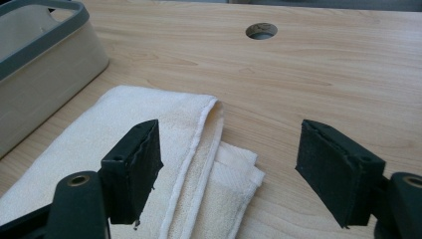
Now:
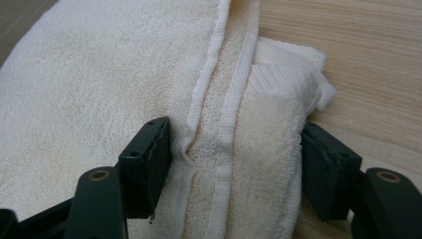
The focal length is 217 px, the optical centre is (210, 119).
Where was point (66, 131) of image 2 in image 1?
hidden
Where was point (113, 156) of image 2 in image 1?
hidden
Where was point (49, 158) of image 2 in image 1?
hidden
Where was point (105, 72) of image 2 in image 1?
hidden
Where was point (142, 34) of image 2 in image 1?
hidden
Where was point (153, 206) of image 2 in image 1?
on the gripper
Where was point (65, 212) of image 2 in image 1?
on the gripper
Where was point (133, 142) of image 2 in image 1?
on the gripper
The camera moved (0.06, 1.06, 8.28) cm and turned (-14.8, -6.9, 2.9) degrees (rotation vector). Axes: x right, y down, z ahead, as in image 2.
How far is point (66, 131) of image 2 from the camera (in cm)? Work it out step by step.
Match in image 1: hidden, so can't triangulate
Estimated depth: about 9.3 cm
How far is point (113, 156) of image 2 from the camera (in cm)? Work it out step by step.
Match in image 1: hidden, so can't triangulate
Estimated depth: about 8.7 cm
